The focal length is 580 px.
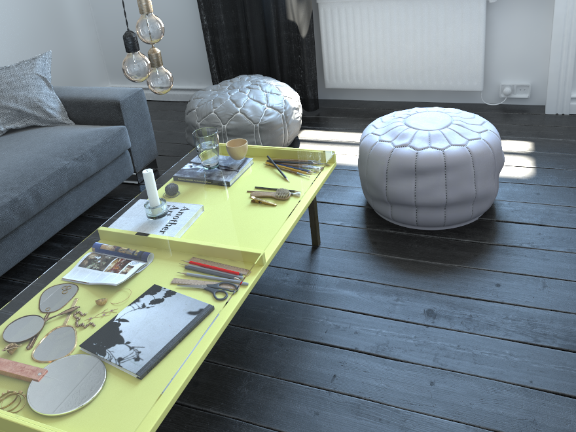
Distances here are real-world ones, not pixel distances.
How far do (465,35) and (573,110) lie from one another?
734mm

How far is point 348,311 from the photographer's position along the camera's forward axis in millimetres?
2049

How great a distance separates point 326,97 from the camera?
154 inches

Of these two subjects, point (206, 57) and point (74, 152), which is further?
point (206, 57)

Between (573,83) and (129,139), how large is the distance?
2.44m

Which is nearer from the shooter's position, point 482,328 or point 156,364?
point 482,328

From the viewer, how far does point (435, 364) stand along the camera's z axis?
180 centimetres

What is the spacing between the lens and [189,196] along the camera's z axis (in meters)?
11.9

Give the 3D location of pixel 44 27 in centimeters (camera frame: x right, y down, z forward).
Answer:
(-165, -127, 374)

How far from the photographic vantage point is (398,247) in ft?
7.69

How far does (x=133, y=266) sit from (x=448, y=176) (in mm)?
10055

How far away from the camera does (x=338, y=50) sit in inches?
142

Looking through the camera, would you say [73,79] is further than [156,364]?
No

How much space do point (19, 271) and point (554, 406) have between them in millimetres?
2062

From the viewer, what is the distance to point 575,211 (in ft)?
7.95

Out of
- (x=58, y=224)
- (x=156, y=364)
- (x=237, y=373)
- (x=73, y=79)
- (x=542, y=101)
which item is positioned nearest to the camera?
(x=237, y=373)

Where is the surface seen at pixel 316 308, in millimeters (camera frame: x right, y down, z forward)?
(99, 322, 2073)

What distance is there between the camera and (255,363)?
188 centimetres

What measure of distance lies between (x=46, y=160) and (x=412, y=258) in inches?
63.6

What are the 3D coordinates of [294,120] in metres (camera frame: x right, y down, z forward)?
(0.03, -0.53, 3.16)

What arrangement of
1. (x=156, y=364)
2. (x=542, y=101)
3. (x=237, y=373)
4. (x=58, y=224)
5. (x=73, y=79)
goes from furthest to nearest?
(x=156, y=364), (x=73, y=79), (x=542, y=101), (x=58, y=224), (x=237, y=373)

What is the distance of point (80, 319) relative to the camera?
11.2 meters

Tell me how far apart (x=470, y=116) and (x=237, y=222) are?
9190 mm
